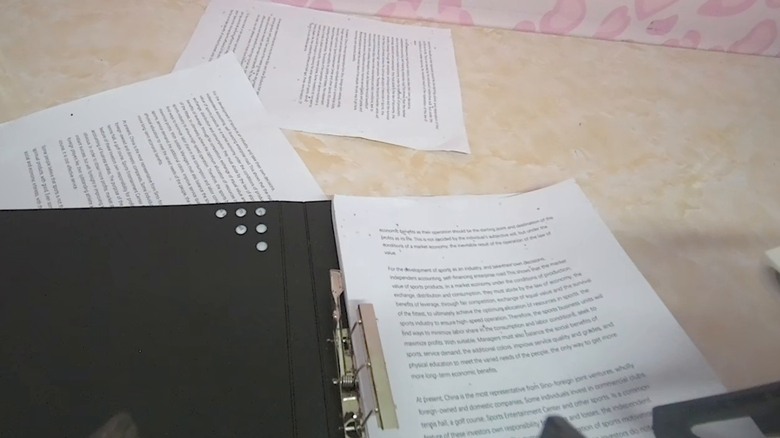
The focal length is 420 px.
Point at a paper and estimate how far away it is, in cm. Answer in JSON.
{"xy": [342, 73], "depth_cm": 44.7}
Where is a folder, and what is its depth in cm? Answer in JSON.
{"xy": [93, 343], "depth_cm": 25.1}
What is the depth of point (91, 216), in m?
0.304
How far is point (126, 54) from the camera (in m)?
0.426
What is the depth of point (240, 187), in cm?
33.8
